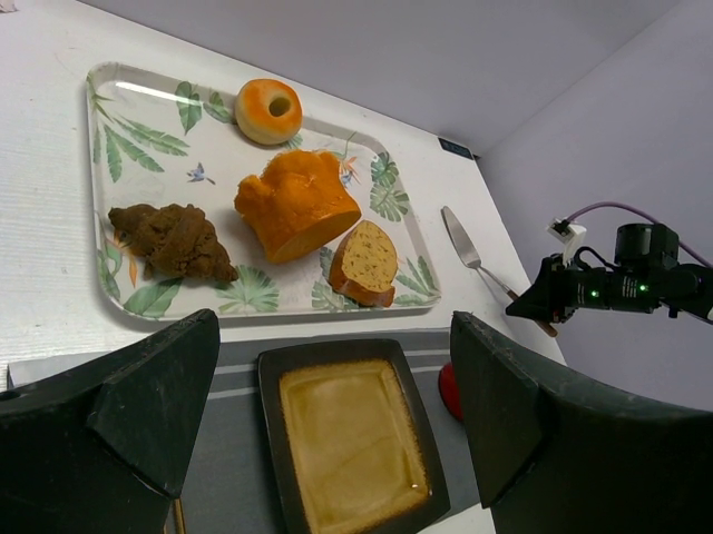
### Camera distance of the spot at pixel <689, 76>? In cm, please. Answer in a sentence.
The depth at the spot at pixel <689, 76> is 72.6 centimetres.

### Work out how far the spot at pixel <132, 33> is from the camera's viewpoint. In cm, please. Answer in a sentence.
Seen from the camera, the spot at pixel <132, 33> lies at a depth of 52.6 centimetres.

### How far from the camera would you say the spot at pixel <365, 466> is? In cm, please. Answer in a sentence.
In this image, the depth of the spot at pixel <365, 466> is roughly 43.6 centimetres.

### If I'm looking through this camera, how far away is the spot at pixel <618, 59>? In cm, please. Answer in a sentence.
The estimated depth of the spot at pixel <618, 59> from the camera is 80.7 centimetres.

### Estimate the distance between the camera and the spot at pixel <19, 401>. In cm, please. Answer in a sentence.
The spot at pixel <19, 401> is at a depth of 7.2 centimetres.

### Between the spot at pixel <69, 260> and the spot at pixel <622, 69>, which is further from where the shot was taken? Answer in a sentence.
Between the spot at pixel <622, 69> and the spot at pixel <69, 260>, the greater distance from the camera belongs to the spot at pixel <622, 69>.

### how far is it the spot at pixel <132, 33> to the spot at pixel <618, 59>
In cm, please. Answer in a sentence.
The 3D distance between the spot at pixel <132, 33> and the spot at pixel <618, 59> comes to 82.5 centimetres.

